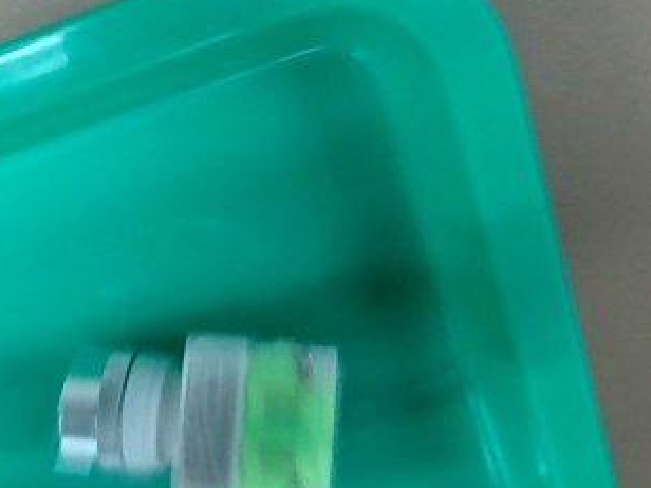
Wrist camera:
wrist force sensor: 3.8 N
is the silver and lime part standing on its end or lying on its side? it's lying on its side.
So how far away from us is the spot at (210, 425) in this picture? 18.4 centimeters.
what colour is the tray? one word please green
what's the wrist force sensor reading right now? the wrist force sensor reads 3.8 N.
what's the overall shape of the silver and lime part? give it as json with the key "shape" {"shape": "cylinder"}
